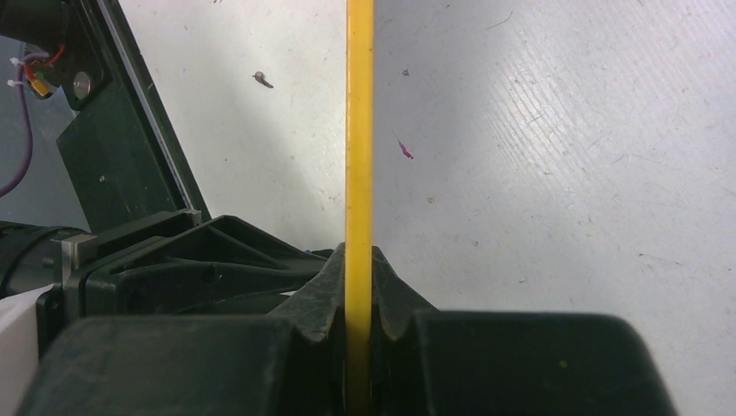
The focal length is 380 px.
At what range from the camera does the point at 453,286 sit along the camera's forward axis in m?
0.27

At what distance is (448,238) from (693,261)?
0.457 ft

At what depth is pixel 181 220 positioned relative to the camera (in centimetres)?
19.9

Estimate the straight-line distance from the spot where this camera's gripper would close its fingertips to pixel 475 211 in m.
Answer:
0.14

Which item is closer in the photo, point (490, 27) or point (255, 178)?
point (490, 27)

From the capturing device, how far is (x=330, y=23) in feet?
0.97

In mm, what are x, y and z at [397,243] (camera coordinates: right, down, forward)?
(25, 27, 282)

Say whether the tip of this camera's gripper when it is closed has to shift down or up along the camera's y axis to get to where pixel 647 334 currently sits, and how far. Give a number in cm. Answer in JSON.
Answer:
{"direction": "down", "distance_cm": 5.7}

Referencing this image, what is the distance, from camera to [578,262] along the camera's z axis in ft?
0.77

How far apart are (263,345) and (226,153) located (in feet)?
1.10

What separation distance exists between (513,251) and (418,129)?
107 millimetres

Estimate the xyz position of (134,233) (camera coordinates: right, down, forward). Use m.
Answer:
(-0.101, 0.011, 0.164)

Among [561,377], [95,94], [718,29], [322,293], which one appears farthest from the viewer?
[95,94]

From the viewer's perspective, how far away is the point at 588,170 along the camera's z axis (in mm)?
230

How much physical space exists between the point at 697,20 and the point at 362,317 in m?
0.26

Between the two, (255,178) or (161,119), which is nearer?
(255,178)

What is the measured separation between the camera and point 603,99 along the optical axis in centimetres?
22.5

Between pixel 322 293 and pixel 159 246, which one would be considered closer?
pixel 322 293

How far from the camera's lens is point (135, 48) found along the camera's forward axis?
39.1 centimetres

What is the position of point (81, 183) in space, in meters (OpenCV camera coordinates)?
(-0.329, -0.028, 0.431)

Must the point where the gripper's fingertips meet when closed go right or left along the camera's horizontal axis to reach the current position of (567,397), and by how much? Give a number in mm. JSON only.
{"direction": "right", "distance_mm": 19}

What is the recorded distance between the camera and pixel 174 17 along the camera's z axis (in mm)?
363

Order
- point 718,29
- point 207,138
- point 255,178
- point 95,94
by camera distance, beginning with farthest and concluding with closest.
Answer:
1. point 95,94
2. point 207,138
3. point 255,178
4. point 718,29

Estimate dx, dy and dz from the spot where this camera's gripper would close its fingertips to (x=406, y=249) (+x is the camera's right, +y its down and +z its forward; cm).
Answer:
(3.4, 1.3, 13.0)

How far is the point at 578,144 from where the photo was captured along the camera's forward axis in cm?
23.1

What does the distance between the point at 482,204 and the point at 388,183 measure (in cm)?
6.9

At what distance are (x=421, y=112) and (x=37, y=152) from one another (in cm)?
49.1
